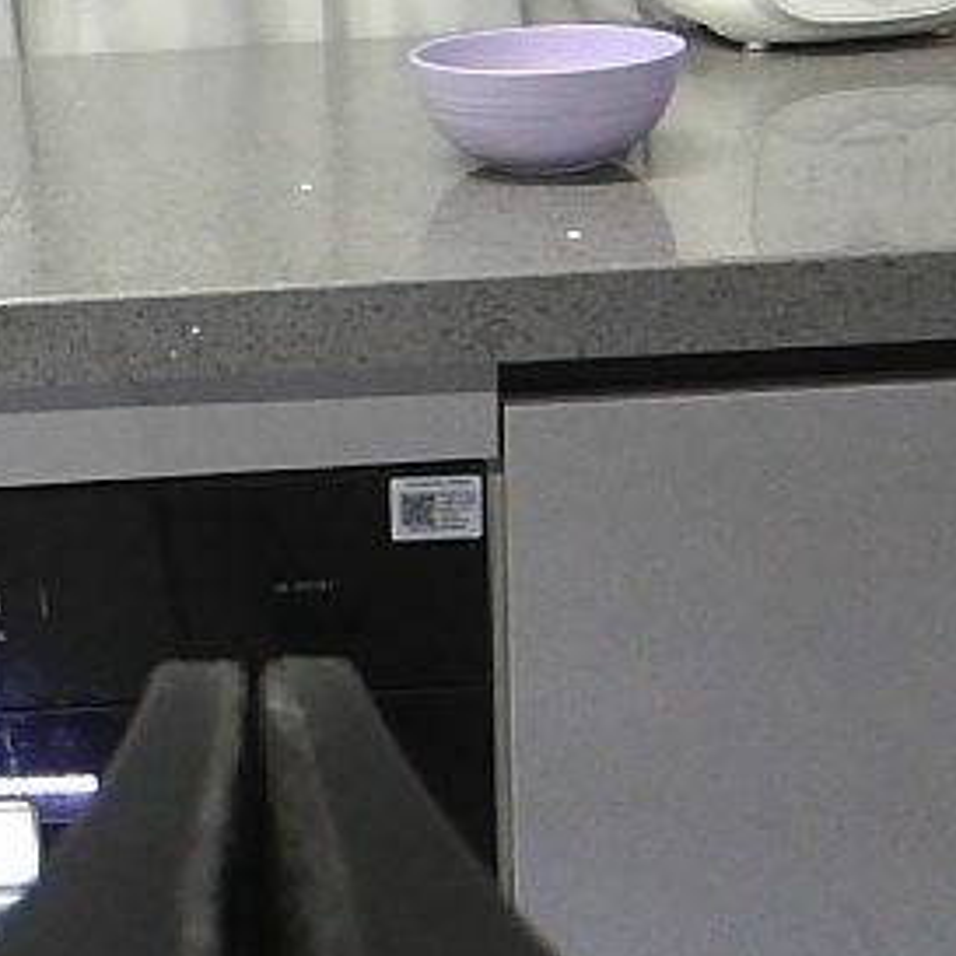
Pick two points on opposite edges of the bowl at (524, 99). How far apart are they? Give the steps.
Actual size ≈ 11.4 cm
Opposite edges: (425, 99), (667, 99)
Size in pixels = 667 - 425 = 242 px
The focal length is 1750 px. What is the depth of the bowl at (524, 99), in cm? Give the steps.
Depth = focal length * actual size / size in pixels = 1750 * 11.4 / 242 = 82.4 cm
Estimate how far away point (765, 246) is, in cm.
72.6
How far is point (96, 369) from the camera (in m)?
0.727
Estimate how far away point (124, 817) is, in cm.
9.4
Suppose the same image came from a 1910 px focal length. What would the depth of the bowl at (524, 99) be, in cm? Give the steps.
Depth = focal length * actual size / size in pixels = 1910 * 11.4 / 242 = 90.0 cm
